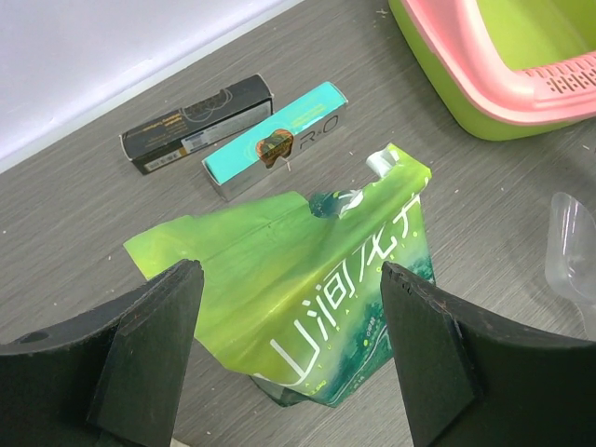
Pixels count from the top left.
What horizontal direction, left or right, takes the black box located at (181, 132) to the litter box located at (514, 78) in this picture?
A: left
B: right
B: right
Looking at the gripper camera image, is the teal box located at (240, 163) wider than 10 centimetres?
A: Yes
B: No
B: No
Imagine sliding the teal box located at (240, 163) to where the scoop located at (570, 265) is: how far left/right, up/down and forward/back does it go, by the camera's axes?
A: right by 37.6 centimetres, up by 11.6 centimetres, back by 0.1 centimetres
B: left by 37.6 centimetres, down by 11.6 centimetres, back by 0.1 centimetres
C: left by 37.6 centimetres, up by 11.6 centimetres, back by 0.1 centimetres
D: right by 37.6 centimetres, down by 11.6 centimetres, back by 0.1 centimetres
D: right by 37.6 centimetres, down by 11.6 centimetres, back by 0.1 centimetres
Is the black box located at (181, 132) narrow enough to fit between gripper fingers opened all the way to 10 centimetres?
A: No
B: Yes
B: Yes
